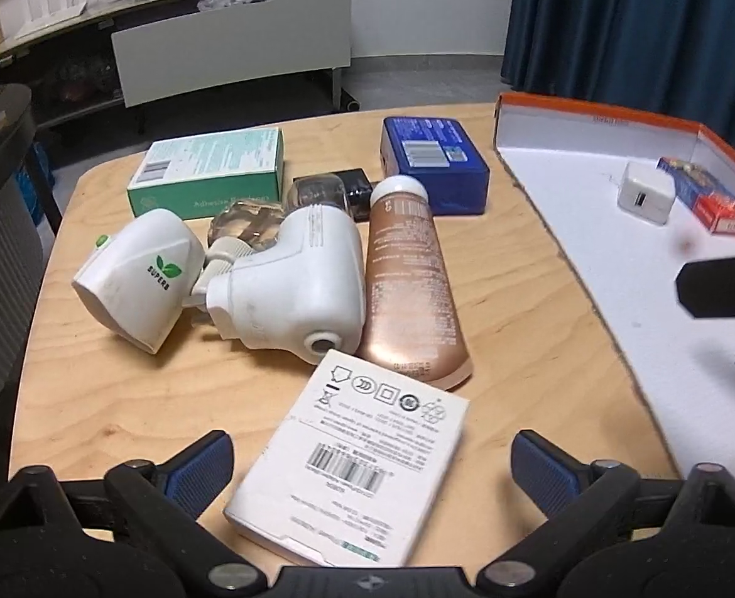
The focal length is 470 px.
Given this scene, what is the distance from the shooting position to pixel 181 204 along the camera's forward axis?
0.901ft

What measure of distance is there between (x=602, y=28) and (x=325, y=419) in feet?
5.063

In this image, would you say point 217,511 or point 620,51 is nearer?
point 217,511

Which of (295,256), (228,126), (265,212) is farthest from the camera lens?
(228,126)

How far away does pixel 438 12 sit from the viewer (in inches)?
59.62

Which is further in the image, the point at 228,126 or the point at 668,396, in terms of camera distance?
the point at 228,126

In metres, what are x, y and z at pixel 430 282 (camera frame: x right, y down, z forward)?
(0.028, -0.008, 0.212)

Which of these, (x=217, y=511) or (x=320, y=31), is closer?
(x=217, y=511)

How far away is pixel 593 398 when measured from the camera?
0.191 meters

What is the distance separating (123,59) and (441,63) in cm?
121.2

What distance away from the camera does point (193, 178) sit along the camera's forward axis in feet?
0.870

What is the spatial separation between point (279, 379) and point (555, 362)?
126 mm

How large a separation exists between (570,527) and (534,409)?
0.124m

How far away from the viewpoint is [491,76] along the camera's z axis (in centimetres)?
170.0

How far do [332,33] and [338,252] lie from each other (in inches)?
43.48

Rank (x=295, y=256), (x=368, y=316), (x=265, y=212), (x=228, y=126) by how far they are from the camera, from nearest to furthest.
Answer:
(x=295, y=256) < (x=368, y=316) < (x=265, y=212) < (x=228, y=126)

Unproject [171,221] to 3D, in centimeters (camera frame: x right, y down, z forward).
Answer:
(-8.8, -3.6, 19.6)

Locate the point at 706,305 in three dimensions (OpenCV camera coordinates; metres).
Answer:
(0.101, 0.000, 0.114)

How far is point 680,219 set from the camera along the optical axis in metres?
0.300

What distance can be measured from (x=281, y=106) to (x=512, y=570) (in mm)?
1489

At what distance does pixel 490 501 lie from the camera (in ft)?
0.518

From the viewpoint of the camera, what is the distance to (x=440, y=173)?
270 millimetres

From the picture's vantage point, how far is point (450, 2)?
1.487 m
